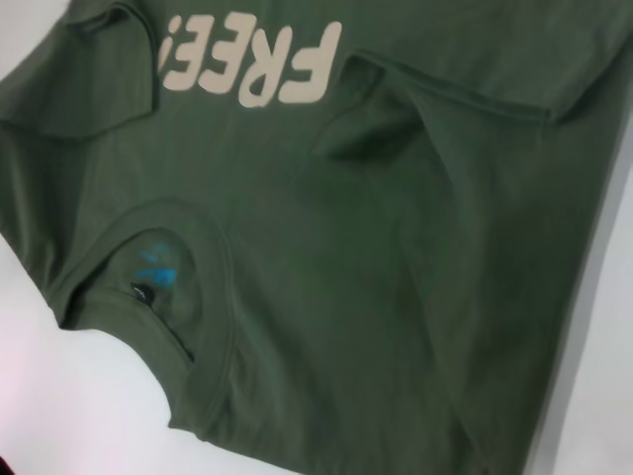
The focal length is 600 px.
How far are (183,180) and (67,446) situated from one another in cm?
18.7

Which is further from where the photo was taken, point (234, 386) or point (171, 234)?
point (171, 234)

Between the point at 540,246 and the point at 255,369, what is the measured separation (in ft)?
0.503

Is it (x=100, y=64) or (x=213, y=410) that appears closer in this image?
(x=213, y=410)

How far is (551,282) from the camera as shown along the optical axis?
224mm

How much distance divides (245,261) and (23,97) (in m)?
0.264

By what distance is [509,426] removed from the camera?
221 mm

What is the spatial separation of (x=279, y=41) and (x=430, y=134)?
0.135 metres

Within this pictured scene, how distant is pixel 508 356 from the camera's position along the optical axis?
225 mm

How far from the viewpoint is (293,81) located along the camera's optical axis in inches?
13.36

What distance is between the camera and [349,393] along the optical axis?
0.268m

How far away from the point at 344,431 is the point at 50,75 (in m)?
0.378

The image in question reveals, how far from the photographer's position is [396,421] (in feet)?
0.822

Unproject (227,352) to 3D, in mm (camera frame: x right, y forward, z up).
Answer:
(-50, 319, -60)

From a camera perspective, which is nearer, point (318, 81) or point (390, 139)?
point (390, 139)

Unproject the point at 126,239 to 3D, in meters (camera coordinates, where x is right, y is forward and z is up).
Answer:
(-0.131, 0.402, 0.000)

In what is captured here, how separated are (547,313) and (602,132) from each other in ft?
0.232

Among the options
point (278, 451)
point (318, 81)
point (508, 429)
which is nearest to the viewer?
point (508, 429)

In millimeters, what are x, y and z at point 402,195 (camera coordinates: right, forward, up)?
(36, 275, 21)

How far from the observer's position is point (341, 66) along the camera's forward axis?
11.82 inches

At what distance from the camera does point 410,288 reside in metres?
0.261

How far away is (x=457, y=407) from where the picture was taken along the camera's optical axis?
9.16 inches

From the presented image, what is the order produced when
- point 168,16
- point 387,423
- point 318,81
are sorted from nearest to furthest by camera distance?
point 387,423 < point 318,81 < point 168,16
